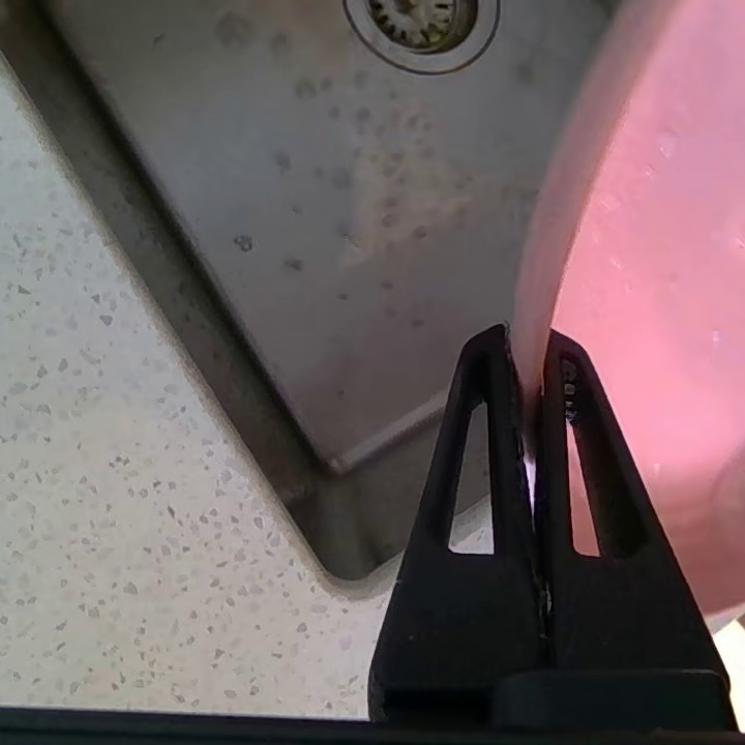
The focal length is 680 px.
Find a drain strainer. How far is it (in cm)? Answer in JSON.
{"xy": [427, 34], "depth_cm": 50.8}
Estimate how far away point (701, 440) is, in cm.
18.3
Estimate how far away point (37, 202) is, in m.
0.238
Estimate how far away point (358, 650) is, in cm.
25.4
